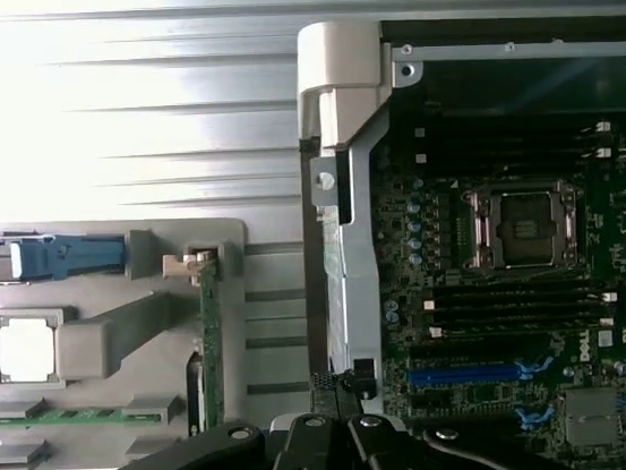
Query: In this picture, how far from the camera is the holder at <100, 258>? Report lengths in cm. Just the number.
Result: 29.5
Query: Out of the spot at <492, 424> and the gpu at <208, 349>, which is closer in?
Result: gpu at <208, 349>
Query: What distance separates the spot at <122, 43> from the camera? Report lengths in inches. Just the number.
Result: 14.7
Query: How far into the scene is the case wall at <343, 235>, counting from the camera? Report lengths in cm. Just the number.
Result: 22.4
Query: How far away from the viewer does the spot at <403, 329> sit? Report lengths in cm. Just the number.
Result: 36.0
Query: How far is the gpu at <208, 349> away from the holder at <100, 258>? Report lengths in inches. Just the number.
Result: 3.7
